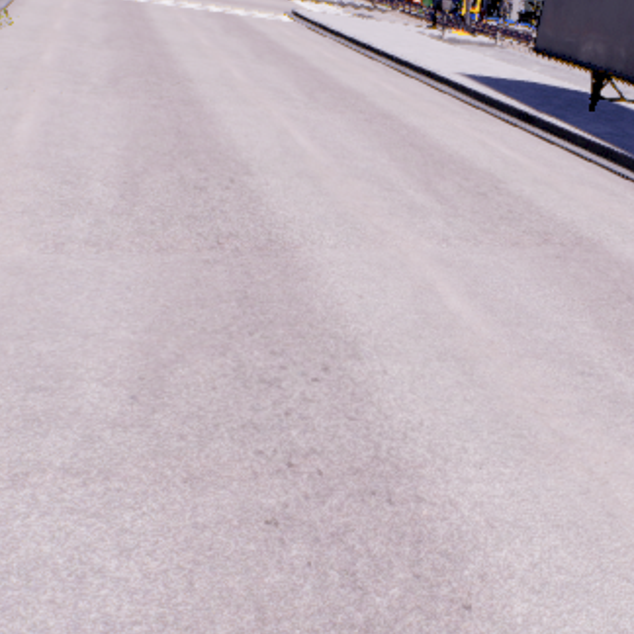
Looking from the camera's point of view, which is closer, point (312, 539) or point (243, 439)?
point (312, 539)

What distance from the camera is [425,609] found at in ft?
8.76

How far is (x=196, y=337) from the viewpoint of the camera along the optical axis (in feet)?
15.6

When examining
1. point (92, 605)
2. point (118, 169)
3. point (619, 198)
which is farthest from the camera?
point (619, 198)

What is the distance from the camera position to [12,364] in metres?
4.33

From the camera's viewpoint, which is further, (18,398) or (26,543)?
(18,398)

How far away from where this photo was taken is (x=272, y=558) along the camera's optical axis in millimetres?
2937

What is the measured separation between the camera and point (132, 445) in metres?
3.66

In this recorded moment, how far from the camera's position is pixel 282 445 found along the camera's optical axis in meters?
3.69

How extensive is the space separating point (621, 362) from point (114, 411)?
12.2 feet

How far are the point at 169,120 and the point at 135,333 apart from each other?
684 cm

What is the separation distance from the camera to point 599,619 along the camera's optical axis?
103 inches

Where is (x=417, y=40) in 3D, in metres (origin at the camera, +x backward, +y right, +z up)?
(-28.00, 4.56, 11.86)

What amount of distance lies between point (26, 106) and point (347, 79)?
8772 mm

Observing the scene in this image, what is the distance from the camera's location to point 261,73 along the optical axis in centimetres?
1616

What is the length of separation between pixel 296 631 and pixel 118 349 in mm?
2557

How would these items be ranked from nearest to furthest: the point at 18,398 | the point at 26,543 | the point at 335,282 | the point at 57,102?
the point at 26,543, the point at 18,398, the point at 335,282, the point at 57,102

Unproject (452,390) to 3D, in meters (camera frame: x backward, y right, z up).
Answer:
(-4.28, 0.97, -0.52)

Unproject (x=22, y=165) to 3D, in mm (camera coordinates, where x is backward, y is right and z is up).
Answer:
(-8005, -3219, 1657)

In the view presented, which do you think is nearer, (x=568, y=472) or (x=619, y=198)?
(x=568, y=472)

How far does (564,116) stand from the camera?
1410 cm

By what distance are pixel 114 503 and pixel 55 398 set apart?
3.41 ft

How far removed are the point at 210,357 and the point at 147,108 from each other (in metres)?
7.97
